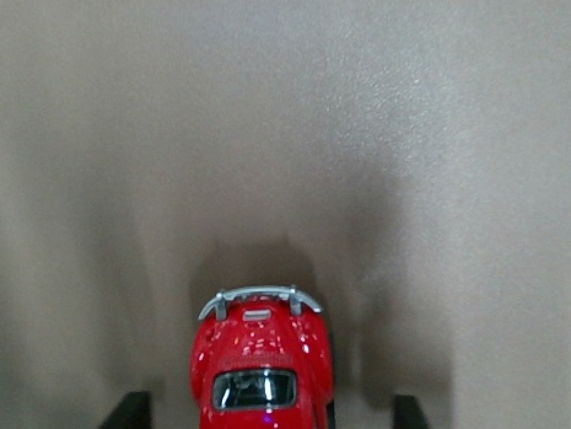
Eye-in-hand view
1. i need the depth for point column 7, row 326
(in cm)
16.8
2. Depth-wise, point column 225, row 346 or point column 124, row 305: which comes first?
point column 225, row 346
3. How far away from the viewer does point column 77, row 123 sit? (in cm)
16.0
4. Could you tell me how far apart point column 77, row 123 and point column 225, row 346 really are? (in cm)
8.8
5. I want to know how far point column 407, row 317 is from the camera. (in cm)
16.0
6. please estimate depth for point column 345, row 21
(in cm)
15.2
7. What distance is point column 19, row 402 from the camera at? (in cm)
17.0
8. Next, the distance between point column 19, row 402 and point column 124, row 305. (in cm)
5.4
